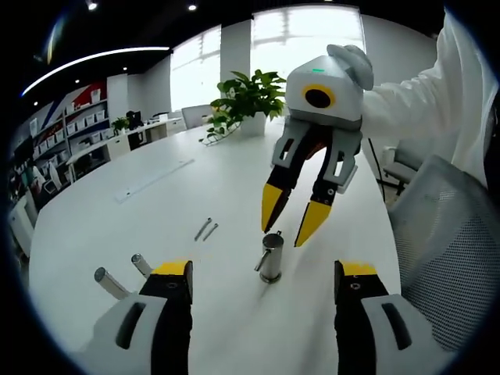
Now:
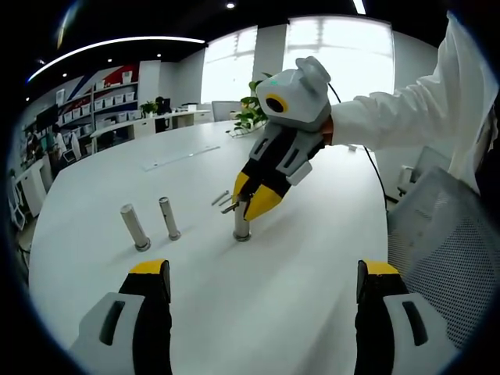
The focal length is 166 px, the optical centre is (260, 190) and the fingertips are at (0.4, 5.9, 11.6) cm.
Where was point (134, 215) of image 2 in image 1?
[109, 277]
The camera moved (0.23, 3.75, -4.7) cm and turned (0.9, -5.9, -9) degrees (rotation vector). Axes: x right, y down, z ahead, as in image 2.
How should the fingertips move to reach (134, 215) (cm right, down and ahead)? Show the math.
Same point in image 1: (109, 277)
Lens distortion: too large to triangulate
Estimated depth ≈ 15.8 cm
Right of the camera ≈ -15.5 cm
Down from the camera ≈ 3.1 cm
From the fingertips = (right, down, depth) - fingertips = (-15.5, 3.1, 15.8) - (0.4, 5.9, 11.6) = (-15.9, -2.8, 4.2) cm
Would the fingertips close on that exact spot? no
